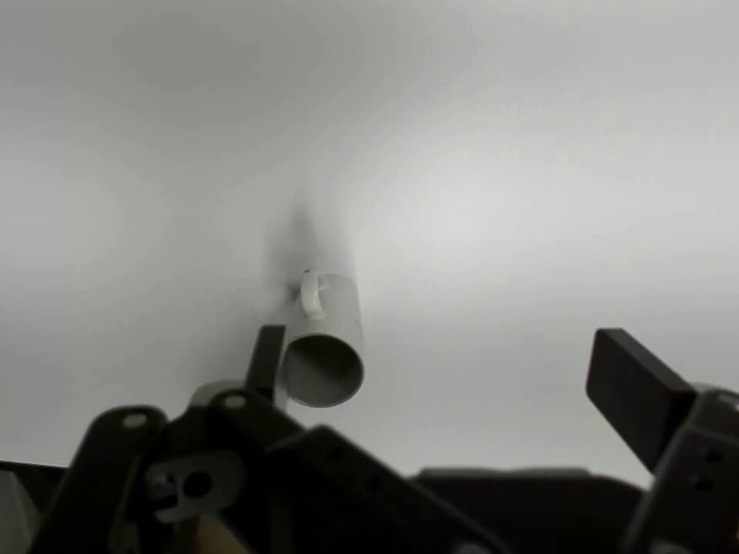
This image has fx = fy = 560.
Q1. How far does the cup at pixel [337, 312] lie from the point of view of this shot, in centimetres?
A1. about 52.3 centimetres

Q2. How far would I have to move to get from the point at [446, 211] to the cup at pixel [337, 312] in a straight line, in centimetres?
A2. about 15.5 centimetres

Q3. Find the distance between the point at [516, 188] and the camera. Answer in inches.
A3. about 22.2 inches

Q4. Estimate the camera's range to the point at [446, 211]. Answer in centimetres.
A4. about 57.6 centimetres

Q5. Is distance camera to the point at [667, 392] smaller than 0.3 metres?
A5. yep

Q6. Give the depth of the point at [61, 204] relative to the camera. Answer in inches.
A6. about 22.4 inches

